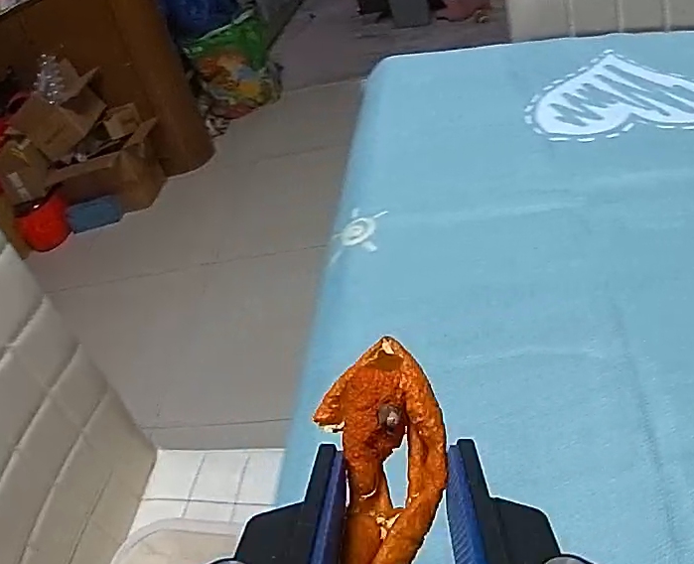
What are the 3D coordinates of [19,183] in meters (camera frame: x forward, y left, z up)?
(2.044, 1.238, 0.377)

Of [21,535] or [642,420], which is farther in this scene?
[21,535]

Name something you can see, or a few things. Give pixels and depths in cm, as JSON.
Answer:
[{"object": "tablecloth", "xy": [594, 247], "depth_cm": 30.7}]

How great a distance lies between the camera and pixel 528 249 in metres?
0.318

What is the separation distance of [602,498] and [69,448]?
508 millimetres

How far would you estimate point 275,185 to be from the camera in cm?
203.9

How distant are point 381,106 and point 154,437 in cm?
107.7

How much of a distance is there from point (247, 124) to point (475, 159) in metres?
2.247

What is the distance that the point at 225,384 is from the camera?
1.399 metres

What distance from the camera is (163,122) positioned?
2.190 m

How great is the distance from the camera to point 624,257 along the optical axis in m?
0.295

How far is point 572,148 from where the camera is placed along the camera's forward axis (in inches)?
15.10

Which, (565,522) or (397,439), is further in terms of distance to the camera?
(565,522)

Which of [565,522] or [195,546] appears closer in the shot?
[565,522]

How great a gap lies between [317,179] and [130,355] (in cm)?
84.0

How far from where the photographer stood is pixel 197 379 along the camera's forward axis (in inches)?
56.59

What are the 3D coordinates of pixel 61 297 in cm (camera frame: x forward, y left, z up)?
(189.4, 96.3, -4.4)

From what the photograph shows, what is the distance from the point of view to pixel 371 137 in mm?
463
